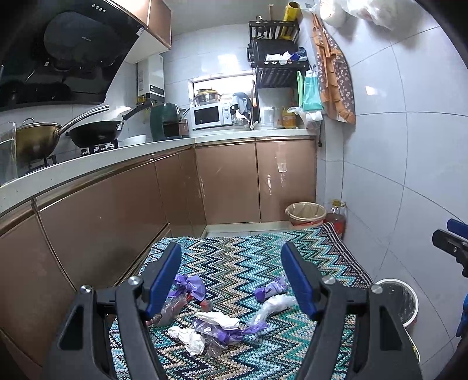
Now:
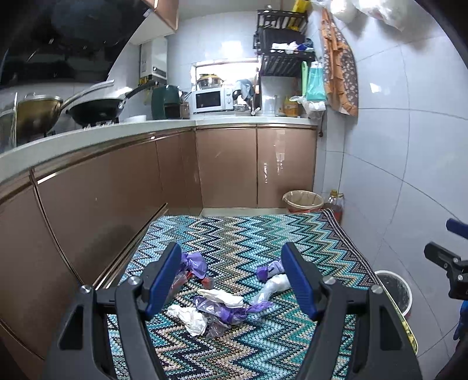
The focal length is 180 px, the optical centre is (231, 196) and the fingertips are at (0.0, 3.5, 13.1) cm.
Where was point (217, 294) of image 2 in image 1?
[214, 317]
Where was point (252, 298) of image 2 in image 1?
[250, 319]
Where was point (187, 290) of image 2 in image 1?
[187, 312]
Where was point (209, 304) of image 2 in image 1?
[206, 326]
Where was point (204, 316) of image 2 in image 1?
[202, 337]
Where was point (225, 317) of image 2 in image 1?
[221, 338]
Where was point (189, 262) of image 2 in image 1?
[188, 285]
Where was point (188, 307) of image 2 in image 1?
[187, 328]
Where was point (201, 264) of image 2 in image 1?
[200, 286]
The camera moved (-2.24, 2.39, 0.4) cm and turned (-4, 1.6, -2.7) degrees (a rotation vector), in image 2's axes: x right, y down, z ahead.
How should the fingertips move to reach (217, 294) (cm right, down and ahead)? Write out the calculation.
In image 1: (214, 317)
Lens distortion: too large to triangulate
Depth ≈ 25.1 cm
Right of the camera ≈ -2.1 cm
Down from the camera ≈ 15.3 cm
Offset = (right, down, depth) - fingertips = (-2.1, 15.3, 25.1) - (0.0, 3.5, 13.1) = (-2.1, 11.8, 12.0) cm
Would the fingertips close on that exact spot? no
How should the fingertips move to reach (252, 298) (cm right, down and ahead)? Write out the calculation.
In image 1: (250, 319)
Lens distortion: too large to triangulate
Depth ≈ 28.6 cm
Right of the camera ≈ 3.9 cm
Down from the camera ≈ 18.5 cm
Offset = (right, down, depth) - fingertips = (3.9, 18.5, 28.6) - (0.0, 3.5, 13.1) = (3.9, 15.0, 15.5) cm
Would the fingertips close on that exact spot? no
